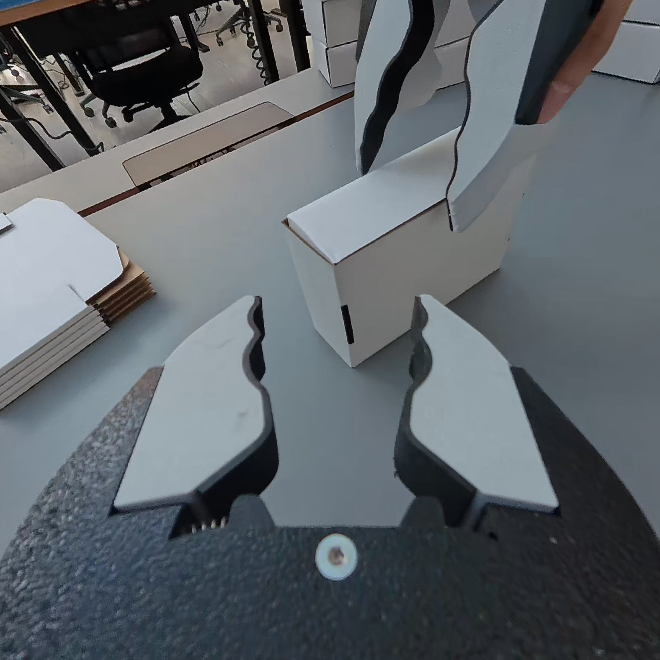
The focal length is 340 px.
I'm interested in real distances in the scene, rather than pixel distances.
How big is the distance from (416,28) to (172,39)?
2374 mm

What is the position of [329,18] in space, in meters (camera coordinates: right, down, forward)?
(0.001, -0.454, 0.485)

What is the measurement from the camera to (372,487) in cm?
20.1

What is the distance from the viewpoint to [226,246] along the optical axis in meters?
0.356

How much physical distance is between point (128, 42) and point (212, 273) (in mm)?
2210

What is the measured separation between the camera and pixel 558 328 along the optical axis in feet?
0.786

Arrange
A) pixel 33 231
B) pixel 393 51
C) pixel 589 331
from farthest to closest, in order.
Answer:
pixel 33 231 > pixel 589 331 > pixel 393 51

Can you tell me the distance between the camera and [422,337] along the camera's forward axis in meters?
0.099

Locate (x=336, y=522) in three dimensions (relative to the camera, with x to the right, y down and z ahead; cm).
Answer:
(0.4, 10.9, 19.3)

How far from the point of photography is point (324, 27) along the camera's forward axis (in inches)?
19.46

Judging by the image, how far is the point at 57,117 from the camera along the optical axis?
9.353ft

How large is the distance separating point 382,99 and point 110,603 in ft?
0.709

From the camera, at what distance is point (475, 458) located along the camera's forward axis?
66 millimetres

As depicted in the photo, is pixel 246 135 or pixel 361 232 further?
pixel 246 135

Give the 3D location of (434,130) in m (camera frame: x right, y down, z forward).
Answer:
(0.136, -0.259, 0.429)

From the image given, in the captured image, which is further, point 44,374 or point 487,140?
point 44,374

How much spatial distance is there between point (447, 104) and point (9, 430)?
23.73 inches

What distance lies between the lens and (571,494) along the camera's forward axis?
6.0 centimetres

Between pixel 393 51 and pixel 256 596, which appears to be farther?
pixel 393 51

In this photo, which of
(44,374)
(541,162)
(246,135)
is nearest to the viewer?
(44,374)

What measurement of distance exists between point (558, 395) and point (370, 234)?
0.527 ft

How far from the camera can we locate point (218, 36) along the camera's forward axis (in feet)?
11.179

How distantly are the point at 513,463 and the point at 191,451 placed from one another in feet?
0.210
